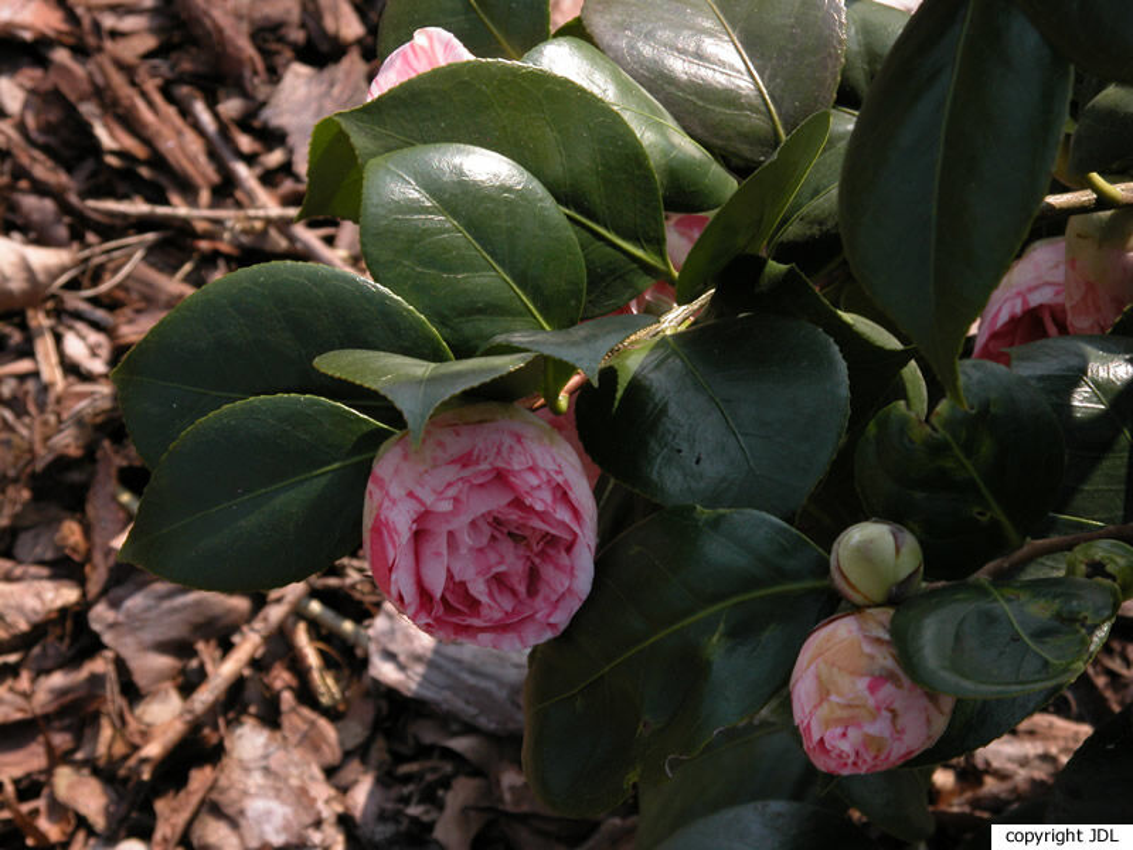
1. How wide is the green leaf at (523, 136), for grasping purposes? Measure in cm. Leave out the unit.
6.5
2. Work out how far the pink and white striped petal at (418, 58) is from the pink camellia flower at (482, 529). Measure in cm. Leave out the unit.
13.5
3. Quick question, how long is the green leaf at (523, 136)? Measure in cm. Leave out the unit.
9.2
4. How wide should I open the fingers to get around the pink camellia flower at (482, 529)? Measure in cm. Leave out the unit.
6.1
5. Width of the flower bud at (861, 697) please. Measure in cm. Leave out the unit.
3.9
